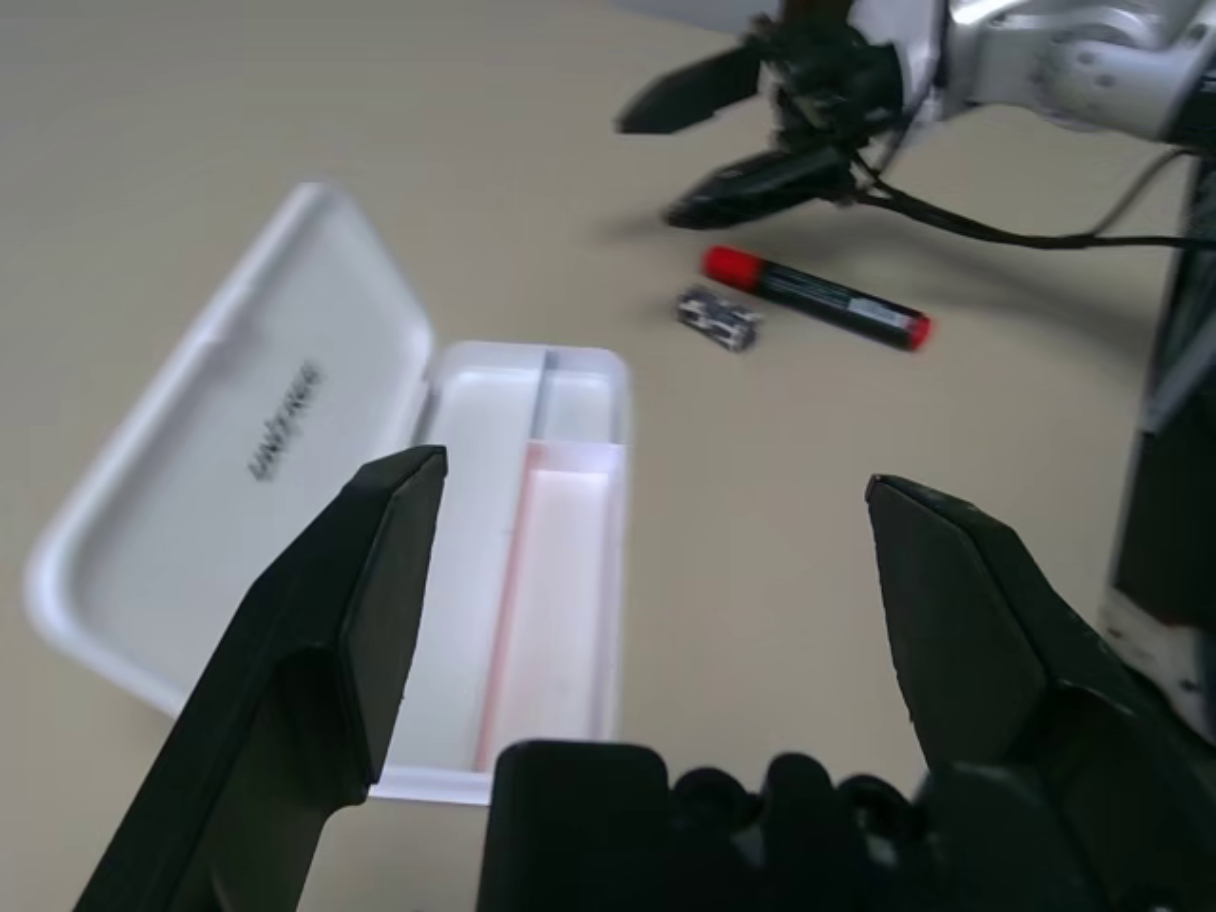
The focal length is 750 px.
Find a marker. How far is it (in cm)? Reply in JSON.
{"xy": [867, 314], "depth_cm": 36.6}
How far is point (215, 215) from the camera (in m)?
0.44
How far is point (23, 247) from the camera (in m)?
0.42
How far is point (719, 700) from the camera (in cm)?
23.6
